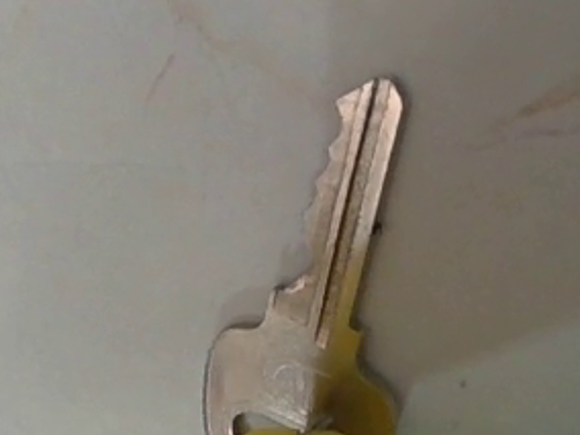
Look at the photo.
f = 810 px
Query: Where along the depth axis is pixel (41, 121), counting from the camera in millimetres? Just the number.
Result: 100
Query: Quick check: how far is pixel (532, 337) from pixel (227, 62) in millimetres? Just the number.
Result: 44
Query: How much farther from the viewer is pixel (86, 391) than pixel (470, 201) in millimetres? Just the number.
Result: 28
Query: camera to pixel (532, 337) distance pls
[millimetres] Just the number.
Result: 85
